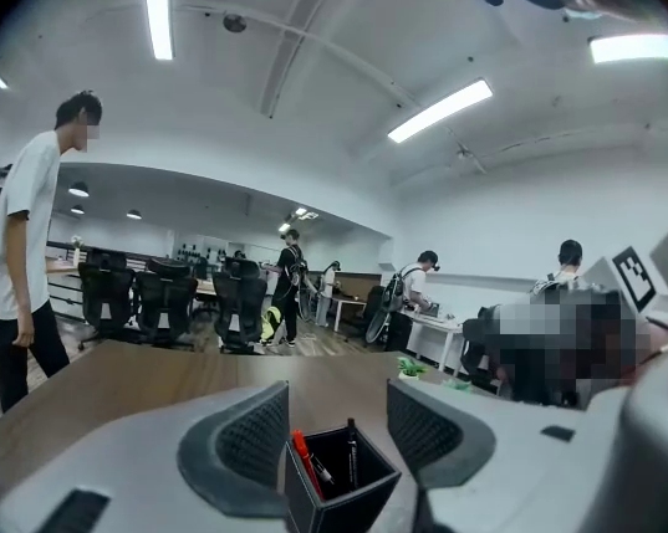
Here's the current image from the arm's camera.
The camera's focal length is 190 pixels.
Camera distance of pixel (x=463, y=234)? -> 245 centimetres
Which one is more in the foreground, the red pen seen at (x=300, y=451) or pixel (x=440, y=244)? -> The red pen seen at (x=300, y=451)
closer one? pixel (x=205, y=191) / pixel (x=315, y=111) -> Pixel (x=315, y=111)
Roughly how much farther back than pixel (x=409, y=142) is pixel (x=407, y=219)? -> 91 centimetres
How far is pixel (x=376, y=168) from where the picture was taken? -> 335 centimetres
